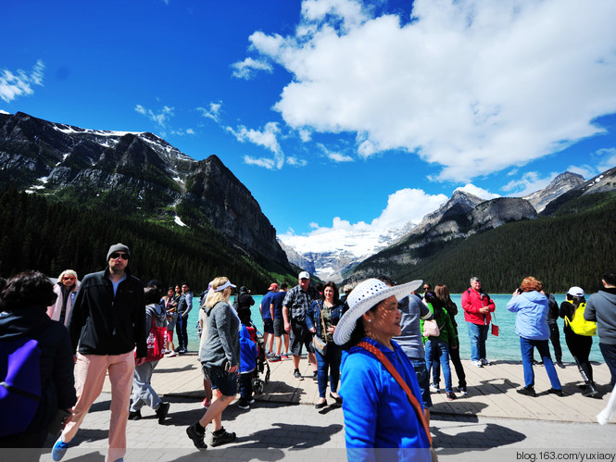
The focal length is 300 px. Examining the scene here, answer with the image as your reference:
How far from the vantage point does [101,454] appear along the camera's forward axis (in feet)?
13.6

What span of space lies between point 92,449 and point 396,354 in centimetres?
493

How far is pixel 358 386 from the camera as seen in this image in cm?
178

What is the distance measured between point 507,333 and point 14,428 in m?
26.5

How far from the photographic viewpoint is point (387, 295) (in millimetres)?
2147

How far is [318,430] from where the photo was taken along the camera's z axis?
495 centimetres

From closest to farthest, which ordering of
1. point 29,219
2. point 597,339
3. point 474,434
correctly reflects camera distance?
point 474,434 → point 597,339 → point 29,219

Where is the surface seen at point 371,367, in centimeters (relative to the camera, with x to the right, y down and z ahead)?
(40, 87, 187)

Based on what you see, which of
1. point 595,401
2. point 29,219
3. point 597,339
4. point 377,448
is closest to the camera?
point 377,448

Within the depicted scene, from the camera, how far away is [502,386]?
7.26m

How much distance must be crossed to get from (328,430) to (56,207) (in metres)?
87.4

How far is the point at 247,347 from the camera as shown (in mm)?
6223

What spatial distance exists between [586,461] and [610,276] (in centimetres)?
341

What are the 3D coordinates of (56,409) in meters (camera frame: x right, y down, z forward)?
(-2.30, 1.65, 2.67)

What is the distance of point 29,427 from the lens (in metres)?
2.40

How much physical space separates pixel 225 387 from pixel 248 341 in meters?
1.95

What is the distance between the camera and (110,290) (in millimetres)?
3993

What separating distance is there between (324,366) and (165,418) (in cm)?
309

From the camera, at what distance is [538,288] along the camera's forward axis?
283 inches

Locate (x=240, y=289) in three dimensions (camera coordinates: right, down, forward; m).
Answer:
(-1.93, 1.69, 8.38)

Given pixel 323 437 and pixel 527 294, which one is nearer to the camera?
pixel 323 437

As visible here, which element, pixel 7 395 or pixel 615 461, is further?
pixel 615 461

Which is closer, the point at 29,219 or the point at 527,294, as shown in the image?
the point at 527,294
